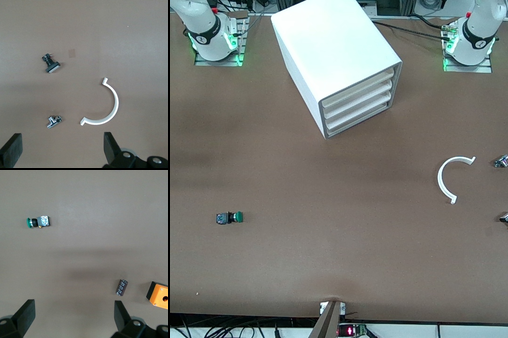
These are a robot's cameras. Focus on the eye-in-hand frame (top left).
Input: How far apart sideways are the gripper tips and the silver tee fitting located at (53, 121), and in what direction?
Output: 5.9 centimetres to the left.
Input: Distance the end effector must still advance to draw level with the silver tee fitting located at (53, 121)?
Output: Something like 34.4 centimetres.
